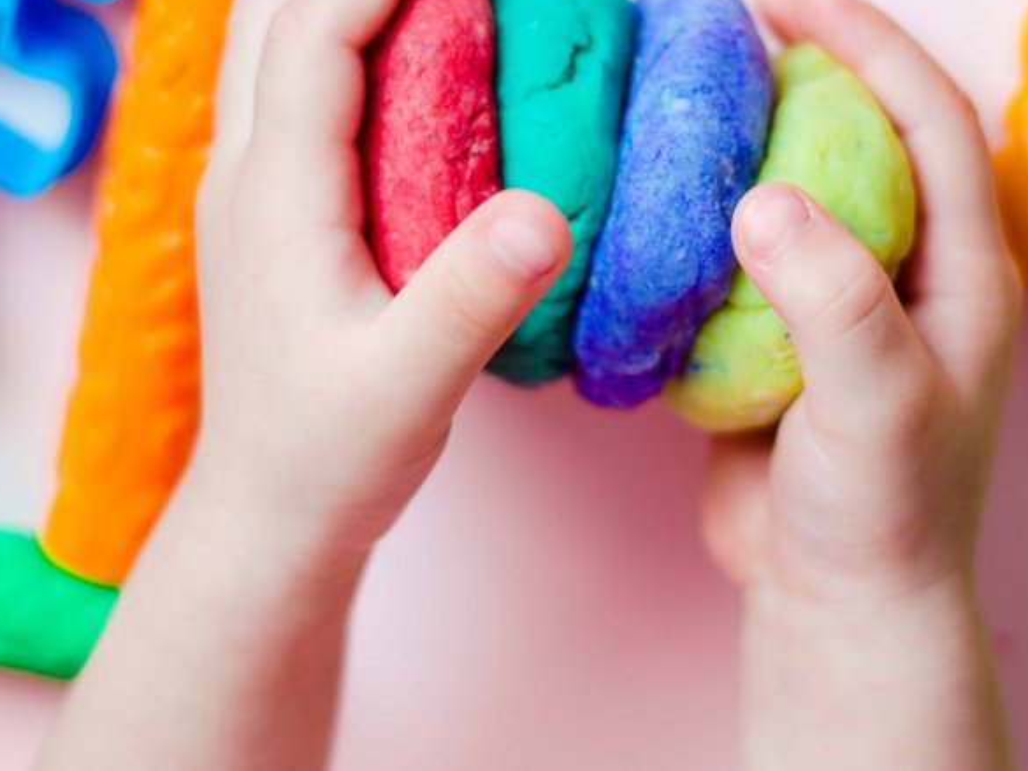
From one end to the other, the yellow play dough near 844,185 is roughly 5.4 centimetres.
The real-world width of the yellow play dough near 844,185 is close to 2.3 centimetres.
